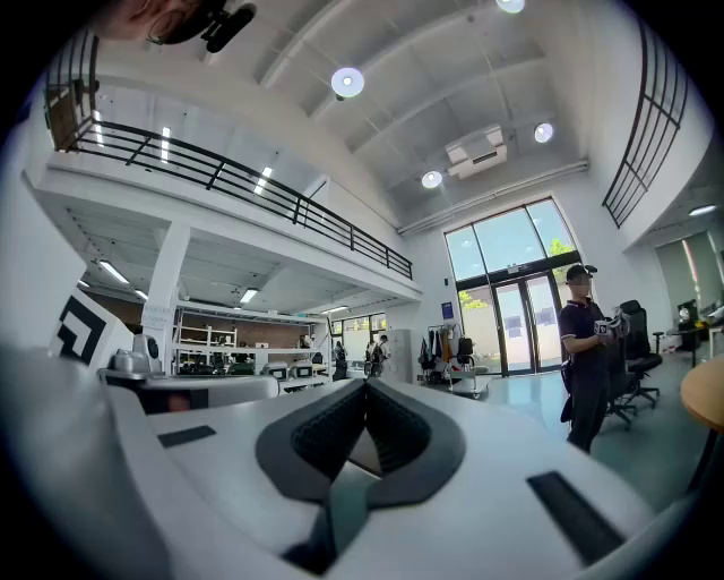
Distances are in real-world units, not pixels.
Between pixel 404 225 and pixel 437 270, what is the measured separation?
194.6 centimetres

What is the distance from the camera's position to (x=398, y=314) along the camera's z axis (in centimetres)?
534.7

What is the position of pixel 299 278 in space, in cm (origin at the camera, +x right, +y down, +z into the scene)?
(-136.7, -25.8, 325.0)

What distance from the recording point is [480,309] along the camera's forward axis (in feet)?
13.248

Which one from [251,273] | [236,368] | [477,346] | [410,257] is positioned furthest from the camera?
[410,257]

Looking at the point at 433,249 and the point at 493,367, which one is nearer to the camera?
the point at 493,367

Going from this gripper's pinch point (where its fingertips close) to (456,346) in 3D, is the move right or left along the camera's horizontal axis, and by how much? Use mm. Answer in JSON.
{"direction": "right", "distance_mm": 2240}

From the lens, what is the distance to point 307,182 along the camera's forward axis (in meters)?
4.190

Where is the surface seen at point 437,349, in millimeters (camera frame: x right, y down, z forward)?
(1774, 1484, 3980)

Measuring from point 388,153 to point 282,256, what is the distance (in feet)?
13.556

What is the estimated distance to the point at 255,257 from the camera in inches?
97.69

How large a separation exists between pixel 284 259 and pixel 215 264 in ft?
5.178

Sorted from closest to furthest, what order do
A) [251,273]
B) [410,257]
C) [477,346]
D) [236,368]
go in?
[236,368] → [251,273] → [477,346] → [410,257]

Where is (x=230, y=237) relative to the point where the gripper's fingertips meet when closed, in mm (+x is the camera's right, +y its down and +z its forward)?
(-1586, -676, 1493)

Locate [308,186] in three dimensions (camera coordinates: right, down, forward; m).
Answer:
(-1.715, -3.044, 4.312)

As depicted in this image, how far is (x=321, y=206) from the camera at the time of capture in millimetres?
2930

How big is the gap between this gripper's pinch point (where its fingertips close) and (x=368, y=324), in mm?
6156

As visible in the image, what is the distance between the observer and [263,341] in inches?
228.83

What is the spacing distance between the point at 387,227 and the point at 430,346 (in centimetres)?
370.0

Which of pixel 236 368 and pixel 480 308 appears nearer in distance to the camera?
pixel 236 368

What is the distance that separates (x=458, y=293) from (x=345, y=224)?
3.555 metres

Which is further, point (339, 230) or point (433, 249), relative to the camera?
point (433, 249)

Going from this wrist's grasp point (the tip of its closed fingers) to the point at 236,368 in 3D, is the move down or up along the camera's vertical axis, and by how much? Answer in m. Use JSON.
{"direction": "down", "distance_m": 0.813}

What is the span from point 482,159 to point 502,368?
4.944 metres

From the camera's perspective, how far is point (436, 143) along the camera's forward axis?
3.459 metres

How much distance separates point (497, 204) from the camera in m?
3.742

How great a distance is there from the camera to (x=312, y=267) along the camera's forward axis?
2.494 m
